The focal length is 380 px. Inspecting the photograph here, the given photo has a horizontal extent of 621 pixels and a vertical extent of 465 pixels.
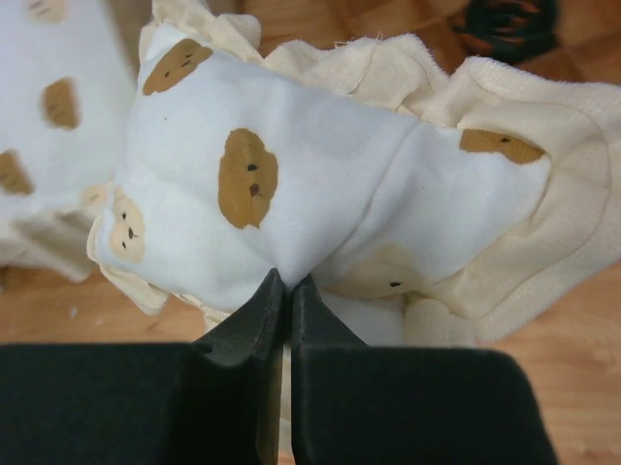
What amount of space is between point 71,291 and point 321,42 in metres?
0.440

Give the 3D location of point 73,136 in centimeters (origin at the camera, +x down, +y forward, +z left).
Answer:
(-7.5, 29.7, 18.7)

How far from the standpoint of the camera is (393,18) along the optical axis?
16.70 inches

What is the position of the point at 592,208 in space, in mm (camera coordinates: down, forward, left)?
(-7, 118, -90)

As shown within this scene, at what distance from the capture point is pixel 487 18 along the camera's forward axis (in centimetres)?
34.9

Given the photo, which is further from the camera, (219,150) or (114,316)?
(114,316)

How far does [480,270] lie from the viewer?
0.440 feet

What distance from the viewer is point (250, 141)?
13.9cm

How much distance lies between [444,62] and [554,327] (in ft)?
0.919

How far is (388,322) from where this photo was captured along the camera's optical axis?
0.474 feet

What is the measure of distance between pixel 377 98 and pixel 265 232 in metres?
0.072

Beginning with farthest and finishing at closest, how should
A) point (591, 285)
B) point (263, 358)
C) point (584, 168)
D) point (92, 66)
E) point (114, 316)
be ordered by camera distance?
point (114, 316), point (591, 285), point (92, 66), point (584, 168), point (263, 358)

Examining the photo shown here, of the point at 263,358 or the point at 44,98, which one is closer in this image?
the point at 263,358

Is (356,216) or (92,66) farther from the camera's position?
(92,66)

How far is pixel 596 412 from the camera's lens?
31.9 centimetres

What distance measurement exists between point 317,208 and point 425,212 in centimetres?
3.7

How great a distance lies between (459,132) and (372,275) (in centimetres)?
6.2

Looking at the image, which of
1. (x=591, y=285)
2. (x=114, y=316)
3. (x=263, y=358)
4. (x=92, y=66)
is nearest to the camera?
(x=263, y=358)

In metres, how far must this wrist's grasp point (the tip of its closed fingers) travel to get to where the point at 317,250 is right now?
0.028

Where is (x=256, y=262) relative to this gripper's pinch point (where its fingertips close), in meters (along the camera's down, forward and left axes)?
(-0.007, -0.005, 0.013)

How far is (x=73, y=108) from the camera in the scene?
29.2cm

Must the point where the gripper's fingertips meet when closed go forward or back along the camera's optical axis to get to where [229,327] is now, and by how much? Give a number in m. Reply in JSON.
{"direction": "back", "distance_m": 0.062}

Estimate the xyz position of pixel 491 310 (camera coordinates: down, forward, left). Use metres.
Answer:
(0.029, 0.137, -0.067)

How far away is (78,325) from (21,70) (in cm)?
30.1

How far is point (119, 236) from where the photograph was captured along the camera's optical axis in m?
0.173

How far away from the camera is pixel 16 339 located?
1.574 ft

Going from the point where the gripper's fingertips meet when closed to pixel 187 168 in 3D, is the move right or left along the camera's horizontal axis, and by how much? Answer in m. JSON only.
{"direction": "left", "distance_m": 0.042}
